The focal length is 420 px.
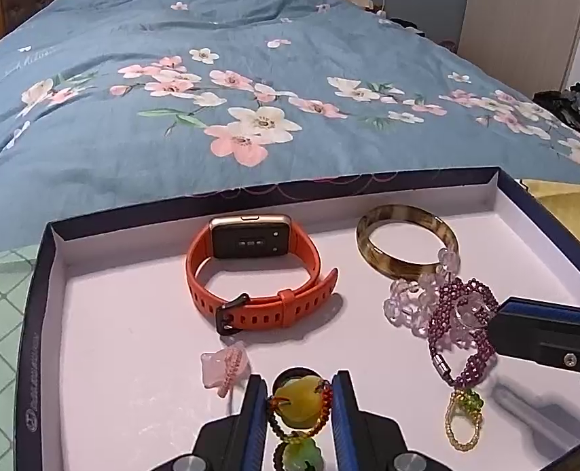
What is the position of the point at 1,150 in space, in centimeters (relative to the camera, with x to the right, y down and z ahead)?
(-42.9, -13.9, 50.8)

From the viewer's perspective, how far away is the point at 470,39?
2.238 metres

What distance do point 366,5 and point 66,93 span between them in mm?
2017

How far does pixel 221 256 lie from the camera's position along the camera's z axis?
0.729 feet

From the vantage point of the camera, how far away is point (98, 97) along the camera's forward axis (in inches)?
20.39

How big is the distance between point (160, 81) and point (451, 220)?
19.32 inches

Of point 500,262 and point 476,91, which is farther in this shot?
point 476,91

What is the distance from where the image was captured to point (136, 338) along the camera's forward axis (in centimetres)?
18.1

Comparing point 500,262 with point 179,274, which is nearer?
point 179,274

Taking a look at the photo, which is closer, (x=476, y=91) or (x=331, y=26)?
(x=476, y=91)

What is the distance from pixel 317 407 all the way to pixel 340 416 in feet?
0.056

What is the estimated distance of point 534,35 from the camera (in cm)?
171.4

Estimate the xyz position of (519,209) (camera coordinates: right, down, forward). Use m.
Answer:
(0.161, -0.022, 0.263)

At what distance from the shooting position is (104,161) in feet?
1.340

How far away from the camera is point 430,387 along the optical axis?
0.558 ft

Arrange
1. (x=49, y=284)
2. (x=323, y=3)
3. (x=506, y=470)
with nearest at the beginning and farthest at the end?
(x=506, y=470), (x=49, y=284), (x=323, y=3)

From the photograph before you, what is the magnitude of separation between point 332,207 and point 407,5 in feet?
8.014

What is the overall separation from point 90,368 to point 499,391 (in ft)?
0.621

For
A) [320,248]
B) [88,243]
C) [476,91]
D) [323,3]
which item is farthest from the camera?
[323,3]

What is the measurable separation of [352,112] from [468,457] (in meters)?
0.569

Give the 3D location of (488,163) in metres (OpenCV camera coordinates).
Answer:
(0.274, -0.105, 0.531)

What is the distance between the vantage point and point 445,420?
156 millimetres

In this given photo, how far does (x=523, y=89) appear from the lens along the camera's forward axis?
1890 millimetres
